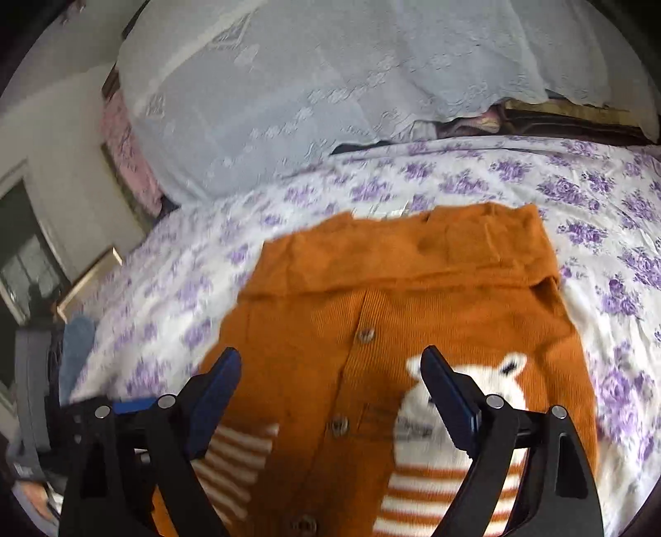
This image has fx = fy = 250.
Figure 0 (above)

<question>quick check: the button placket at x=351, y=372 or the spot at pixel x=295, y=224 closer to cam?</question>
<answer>Looks like the button placket at x=351, y=372.</answer>
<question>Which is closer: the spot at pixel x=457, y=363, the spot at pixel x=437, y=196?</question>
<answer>The spot at pixel x=457, y=363 is nearer the lens.</answer>
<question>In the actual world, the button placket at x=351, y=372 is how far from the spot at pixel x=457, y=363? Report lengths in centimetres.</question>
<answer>About 6.4 centimeters, straight-line.</answer>
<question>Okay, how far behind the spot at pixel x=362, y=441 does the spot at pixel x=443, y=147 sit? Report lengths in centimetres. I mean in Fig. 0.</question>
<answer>It's 26.8 centimeters farther away.</answer>
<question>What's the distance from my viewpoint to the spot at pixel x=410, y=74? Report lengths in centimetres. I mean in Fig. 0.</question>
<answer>About 41.5 centimeters from the camera.</answer>
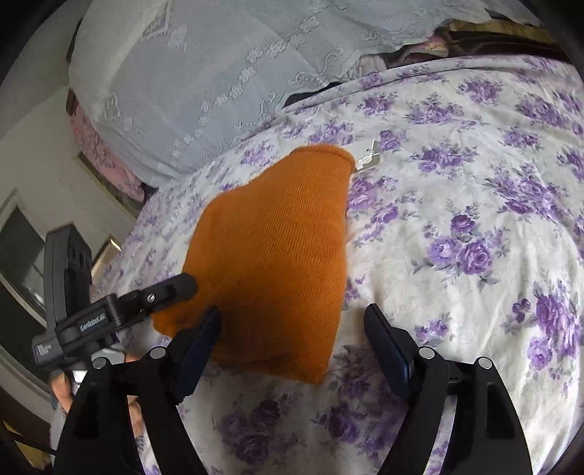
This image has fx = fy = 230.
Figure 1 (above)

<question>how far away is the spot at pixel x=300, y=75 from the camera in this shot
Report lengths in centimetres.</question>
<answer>Looks like 43.8 centimeters.</answer>
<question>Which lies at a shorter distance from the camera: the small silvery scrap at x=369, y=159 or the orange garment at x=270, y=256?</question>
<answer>The orange garment is in front.</answer>
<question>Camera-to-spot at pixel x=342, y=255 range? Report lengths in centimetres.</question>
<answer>It's about 13.9 centimeters away.</answer>
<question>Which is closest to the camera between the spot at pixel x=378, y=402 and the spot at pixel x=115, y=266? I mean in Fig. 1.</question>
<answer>the spot at pixel x=378, y=402</answer>
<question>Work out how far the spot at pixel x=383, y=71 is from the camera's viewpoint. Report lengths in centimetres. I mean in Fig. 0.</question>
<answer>I'd estimate 43.8 centimeters.</answer>
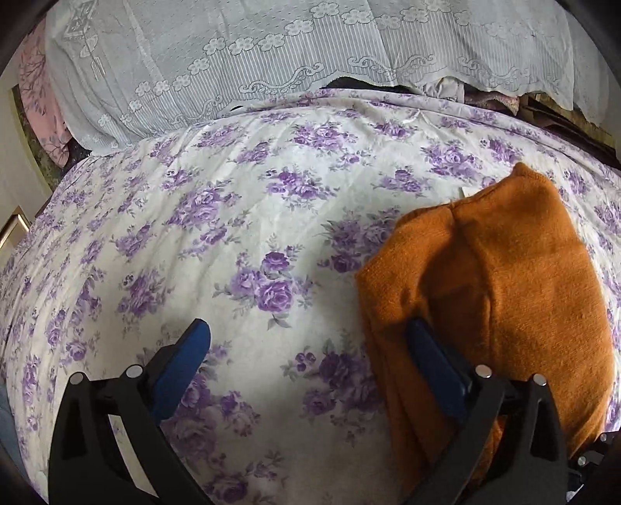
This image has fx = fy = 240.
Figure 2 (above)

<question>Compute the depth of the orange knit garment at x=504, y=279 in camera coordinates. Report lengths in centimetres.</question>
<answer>7.7 centimeters.</answer>
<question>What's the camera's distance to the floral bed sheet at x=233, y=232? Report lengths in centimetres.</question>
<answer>The floral bed sheet at x=233, y=232 sits about 17.4 centimeters away.</answer>
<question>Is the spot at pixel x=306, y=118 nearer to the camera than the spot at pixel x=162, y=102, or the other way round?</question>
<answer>The spot at pixel x=306, y=118 is closest.</answer>
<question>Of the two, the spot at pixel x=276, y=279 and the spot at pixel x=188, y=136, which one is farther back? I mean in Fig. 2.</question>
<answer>The spot at pixel x=188, y=136 is the farther one.</answer>
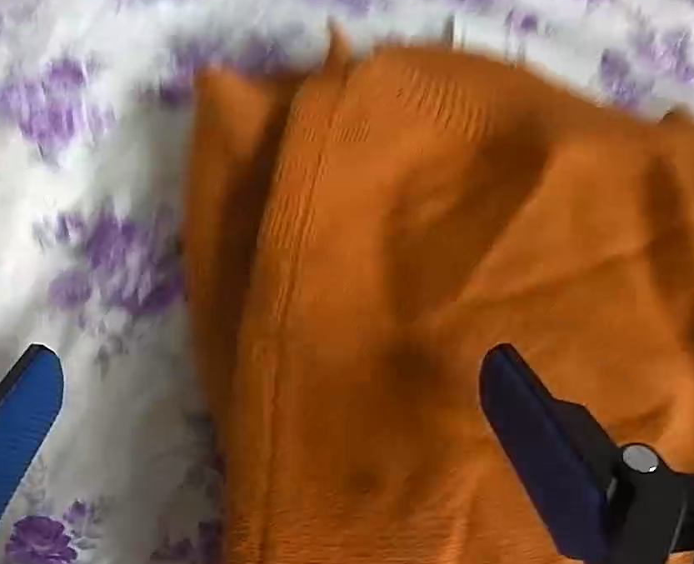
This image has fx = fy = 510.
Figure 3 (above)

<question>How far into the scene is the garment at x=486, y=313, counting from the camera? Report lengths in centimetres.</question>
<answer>The depth is 14.1 centimeters.</answer>
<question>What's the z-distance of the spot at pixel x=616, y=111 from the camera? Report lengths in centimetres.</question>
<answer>I'd say 19.1 centimeters.</answer>
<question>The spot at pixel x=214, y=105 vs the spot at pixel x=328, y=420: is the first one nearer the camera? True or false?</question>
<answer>false</answer>
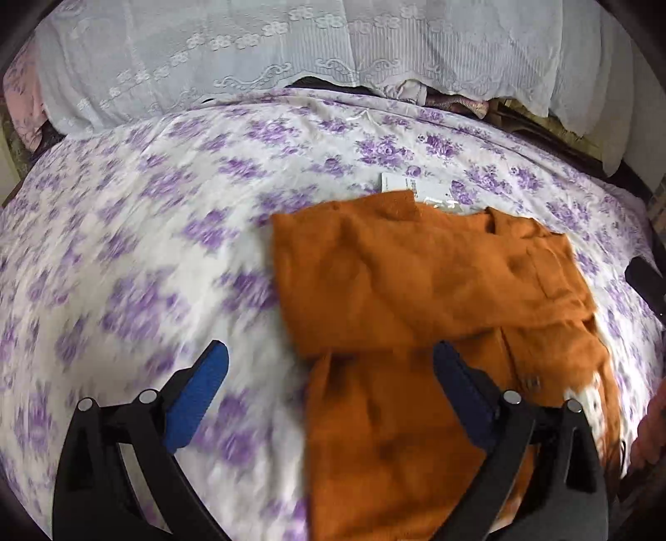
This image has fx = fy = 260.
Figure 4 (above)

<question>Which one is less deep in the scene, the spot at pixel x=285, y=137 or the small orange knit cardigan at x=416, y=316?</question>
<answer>The small orange knit cardigan at x=416, y=316 is the nearer one.</answer>
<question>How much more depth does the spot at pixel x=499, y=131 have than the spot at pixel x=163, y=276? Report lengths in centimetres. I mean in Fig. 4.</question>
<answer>The spot at pixel x=499, y=131 is 21.4 centimeters farther back.</answer>
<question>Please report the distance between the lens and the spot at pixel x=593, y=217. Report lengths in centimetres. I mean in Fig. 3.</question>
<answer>It's 16.8 centimeters away.</answer>
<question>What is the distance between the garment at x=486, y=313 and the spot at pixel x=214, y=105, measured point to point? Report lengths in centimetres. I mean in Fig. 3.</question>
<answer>~10.6 centimeters</answer>
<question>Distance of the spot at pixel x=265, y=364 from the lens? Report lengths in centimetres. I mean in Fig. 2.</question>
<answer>11.4 centimeters, roughly.</answer>
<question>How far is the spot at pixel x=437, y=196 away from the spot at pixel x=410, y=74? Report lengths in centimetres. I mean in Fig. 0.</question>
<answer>About 36.3 centimeters apart.</answer>
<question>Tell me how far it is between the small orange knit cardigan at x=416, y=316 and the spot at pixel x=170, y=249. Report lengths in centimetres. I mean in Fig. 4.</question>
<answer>About 19.7 centimeters.</answer>
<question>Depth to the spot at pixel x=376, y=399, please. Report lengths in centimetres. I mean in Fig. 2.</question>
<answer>10.1 centimeters.</answer>
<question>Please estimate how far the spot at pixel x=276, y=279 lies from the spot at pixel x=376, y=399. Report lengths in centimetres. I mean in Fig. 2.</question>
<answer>Roughly 9.1 centimeters in a straight line.</answer>
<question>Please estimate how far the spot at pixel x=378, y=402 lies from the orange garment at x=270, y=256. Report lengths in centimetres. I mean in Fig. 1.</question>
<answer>The distance is about 9.9 centimeters.</answer>
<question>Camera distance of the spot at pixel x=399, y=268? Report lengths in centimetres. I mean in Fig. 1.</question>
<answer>12.1 centimeters or so.</answer>
